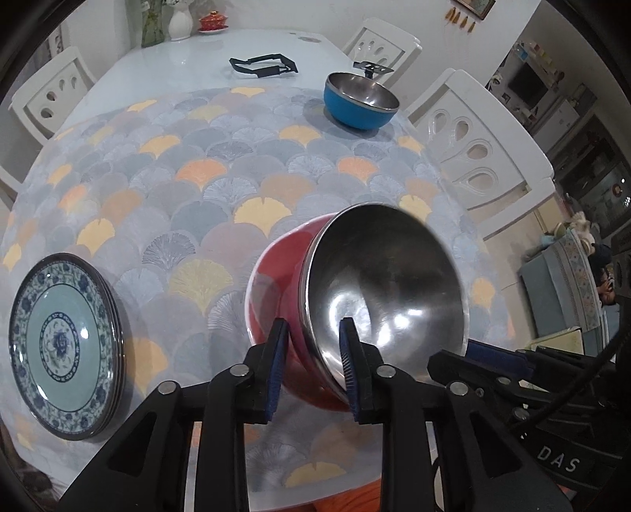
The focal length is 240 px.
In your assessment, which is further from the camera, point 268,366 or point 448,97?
point 448,97

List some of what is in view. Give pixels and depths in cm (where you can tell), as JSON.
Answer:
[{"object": "patterned mat", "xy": [221, 173], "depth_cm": 24.5}, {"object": "vase", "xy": [180, 19]}, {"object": "red bowl", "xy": [275, 275], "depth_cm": 14.4}, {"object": "blue bowl", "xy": [361, 100]}, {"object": "red lidded cup", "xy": [213, 19]}]

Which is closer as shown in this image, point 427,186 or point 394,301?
point 394,301

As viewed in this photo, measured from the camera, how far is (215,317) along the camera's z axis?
0.18 metres

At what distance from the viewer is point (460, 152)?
0.39 m

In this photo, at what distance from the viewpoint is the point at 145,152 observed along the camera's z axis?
0.23 meters

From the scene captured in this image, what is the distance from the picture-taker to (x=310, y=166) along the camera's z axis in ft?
0.91

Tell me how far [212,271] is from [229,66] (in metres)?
0.50

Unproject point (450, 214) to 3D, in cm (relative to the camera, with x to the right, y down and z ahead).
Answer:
(19.7, -7.1, 30.2)

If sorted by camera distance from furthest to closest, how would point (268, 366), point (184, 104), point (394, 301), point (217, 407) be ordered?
1. point (184, 104)
2. point (394, 301)
3. point (268, 366)
4. point (217, 407)

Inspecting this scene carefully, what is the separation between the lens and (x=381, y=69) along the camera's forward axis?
1.224 feet

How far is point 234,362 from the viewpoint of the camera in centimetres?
17.4

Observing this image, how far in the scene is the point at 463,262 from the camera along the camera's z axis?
0.27 meters

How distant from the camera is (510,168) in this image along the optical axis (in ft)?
0.98

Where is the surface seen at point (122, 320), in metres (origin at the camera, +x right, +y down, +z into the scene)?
(-0.169, 0.051, 0.161)

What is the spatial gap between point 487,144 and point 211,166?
1.545 feet

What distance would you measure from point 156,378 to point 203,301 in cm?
8.0

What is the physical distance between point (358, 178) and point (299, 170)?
0.07 m
